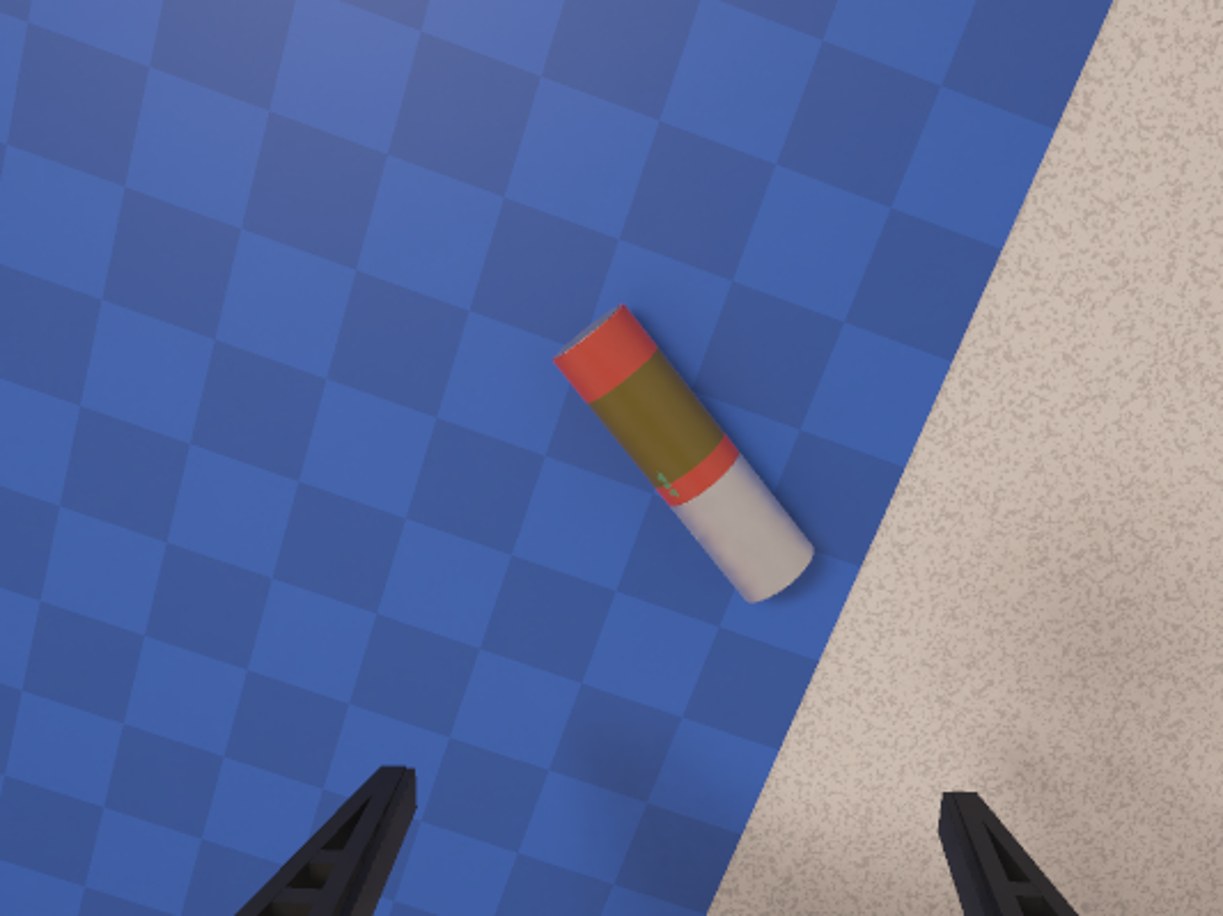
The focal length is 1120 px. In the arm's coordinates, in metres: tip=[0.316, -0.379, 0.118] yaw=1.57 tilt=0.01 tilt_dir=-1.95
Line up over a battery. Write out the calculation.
Battery: at (684, 455)
Going straight down, the gripper lands at: (690, 593)
Error right in the image: about -0.002 m
Error up in the image: about 0.037 m
Image right, in the arm's axes = (cos(yaw), sin(yaw)) = (cos(1.57), sin(1.57)) = (0.001, 1.000)
Image up, in the arm's axes = (-sin(yaw), cos(yaw)) = (-1.000, 0.001)
Move = error right * image right + error up * image up = -0.002 * (0.001, 1.000) + 0.037 * (-1.000, 0.001) = (-0.037, -0.002) m
New position = tip + move = (0.316, -0.379) + (-0.037, -0.002) = (0.279, -0.381) m
Length of the move = sqrt((-0.037)^2 + (-0.002)^2) = 0.037 m
Lined up before moving (within 0.02 m)? 0.037 >= 0.02, so no
